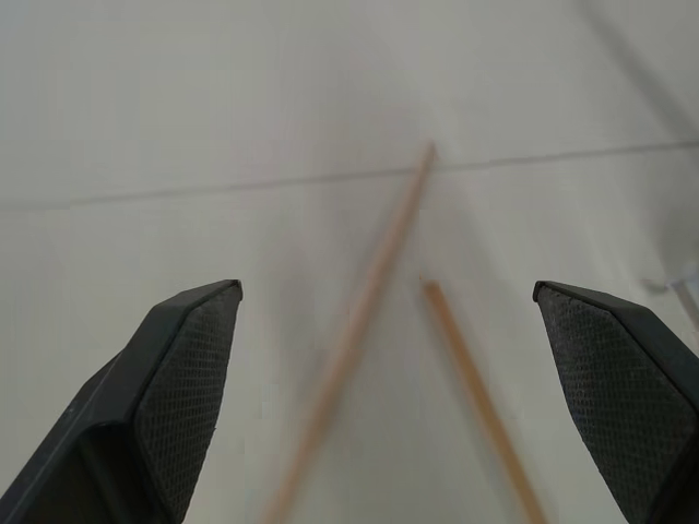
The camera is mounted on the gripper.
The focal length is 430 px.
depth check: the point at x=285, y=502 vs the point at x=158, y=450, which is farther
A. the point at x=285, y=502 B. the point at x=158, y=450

A

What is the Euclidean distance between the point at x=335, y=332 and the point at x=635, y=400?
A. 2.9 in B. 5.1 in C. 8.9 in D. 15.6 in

B

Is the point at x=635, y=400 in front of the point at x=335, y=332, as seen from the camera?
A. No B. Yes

B

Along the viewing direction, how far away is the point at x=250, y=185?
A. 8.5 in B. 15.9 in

A

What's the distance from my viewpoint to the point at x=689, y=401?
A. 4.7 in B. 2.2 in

B

